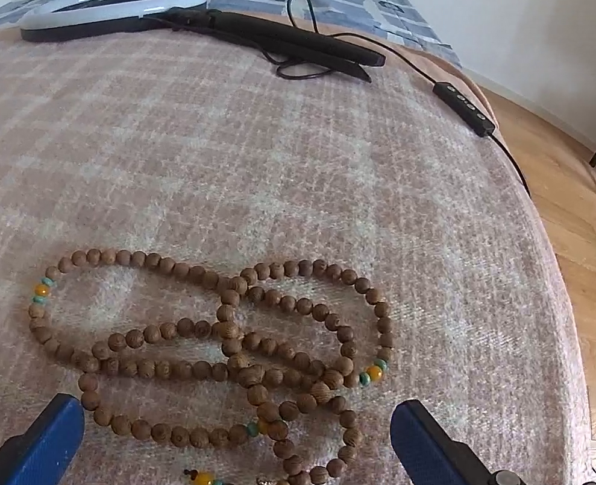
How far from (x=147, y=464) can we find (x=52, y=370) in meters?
0.051

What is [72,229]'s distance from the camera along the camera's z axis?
150 millimetres

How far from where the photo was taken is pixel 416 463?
88mm

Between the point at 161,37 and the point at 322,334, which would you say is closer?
the point at 322,334

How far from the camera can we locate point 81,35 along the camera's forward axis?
0.312m

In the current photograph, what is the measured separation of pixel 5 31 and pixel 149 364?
1.866ft

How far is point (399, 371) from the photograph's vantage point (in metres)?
0.136

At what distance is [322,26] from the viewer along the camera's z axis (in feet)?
1.311

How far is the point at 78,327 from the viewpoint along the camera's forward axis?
120 mm

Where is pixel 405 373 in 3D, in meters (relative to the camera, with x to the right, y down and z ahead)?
(0.044, 0.050, 0.136)

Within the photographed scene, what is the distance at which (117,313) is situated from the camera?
12.8cm

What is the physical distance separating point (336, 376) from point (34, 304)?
0.394ft

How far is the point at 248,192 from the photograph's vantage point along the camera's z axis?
18.3cm

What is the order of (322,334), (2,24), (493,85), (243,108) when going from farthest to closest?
(493,85) → (2,24) → (243,108) → (322,334)

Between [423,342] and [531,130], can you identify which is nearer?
[423,342]

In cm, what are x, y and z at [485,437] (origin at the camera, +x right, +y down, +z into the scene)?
(8.2, 7.5, 12.4)

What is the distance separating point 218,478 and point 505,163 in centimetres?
29.9
